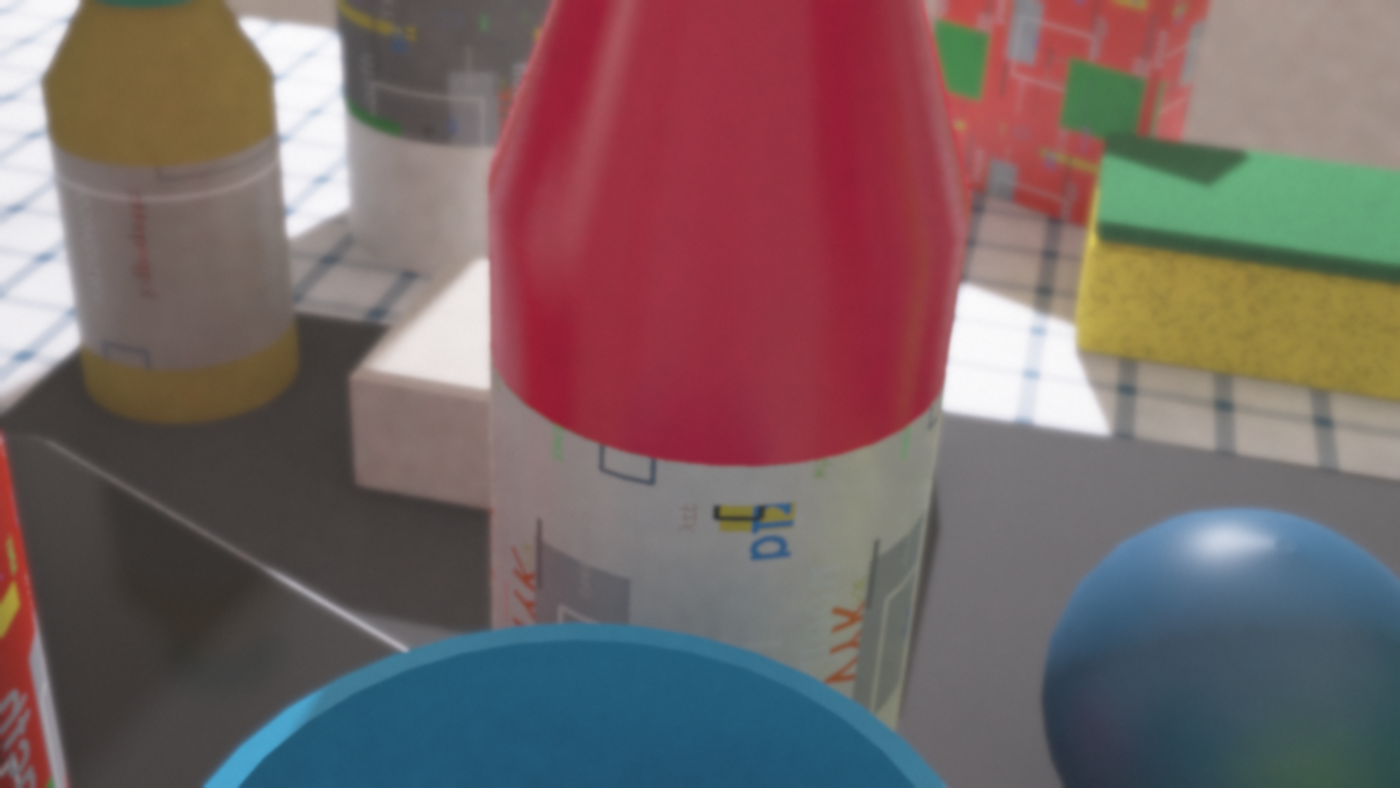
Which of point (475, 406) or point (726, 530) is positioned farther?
point (475, 406)

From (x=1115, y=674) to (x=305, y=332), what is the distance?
254 mm

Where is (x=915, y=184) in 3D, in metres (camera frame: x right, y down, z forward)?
(0.024, -0.024, 0.195)

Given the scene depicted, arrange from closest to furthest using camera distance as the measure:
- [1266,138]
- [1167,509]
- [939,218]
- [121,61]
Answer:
[939,218] < [121,61] < [1167,509] < [1266,138]

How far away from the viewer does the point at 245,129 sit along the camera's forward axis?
38.6cm

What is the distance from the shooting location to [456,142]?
0.462m

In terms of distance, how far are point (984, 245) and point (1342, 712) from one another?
0.276 metres

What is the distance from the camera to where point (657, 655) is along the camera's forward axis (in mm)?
190

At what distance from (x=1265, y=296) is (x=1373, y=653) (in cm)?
19.5

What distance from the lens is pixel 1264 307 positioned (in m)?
0.445

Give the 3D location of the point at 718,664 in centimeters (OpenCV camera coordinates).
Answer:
(0.2, 3.0, 18.8)

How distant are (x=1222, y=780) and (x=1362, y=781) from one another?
0.021m

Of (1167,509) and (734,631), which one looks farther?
(1167,509)

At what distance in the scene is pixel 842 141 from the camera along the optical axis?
0.187 metres

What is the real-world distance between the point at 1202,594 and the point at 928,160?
108 mm

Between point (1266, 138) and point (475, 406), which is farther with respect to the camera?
point (1266, 138)

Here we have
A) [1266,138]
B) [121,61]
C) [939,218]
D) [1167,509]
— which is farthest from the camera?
[1266,138]

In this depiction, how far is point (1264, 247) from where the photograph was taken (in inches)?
17.23

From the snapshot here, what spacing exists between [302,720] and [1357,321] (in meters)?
0.342

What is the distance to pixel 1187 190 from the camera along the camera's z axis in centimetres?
46.4

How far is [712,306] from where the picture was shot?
189 millimetres

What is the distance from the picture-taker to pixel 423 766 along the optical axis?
192 millimetres

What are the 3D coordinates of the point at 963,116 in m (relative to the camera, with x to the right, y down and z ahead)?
(0.084, -0.088, 0.545)
